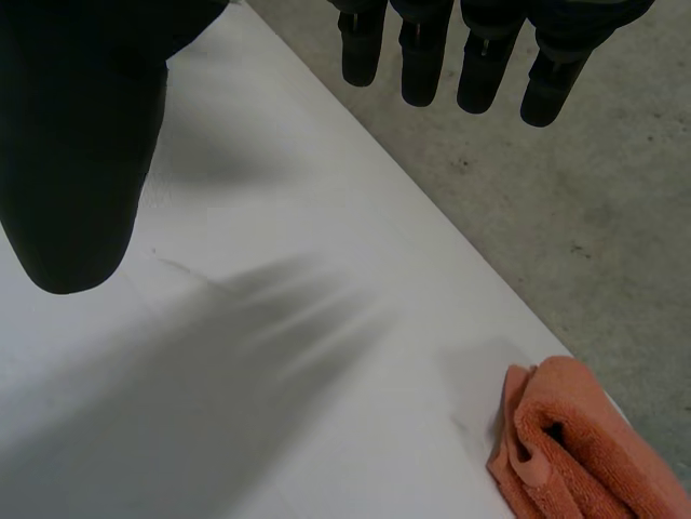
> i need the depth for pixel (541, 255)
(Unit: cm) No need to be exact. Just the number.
62
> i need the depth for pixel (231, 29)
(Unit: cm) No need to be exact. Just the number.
60
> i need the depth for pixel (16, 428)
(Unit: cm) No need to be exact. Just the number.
14
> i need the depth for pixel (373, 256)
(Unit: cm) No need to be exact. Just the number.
40
